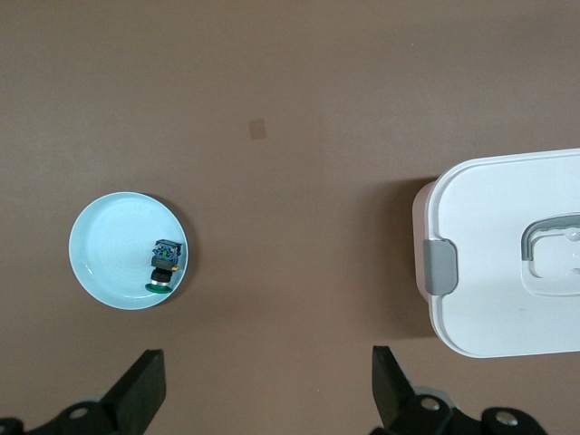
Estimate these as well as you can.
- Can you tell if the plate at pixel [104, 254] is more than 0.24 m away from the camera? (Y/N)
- Y
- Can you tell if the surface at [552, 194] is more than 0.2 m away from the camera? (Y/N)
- Y
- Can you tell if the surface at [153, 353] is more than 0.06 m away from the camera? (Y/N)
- Y
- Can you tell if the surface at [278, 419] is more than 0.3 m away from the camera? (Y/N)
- Y
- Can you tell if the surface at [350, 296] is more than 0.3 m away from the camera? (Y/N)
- Y
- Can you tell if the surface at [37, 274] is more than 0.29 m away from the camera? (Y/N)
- Y
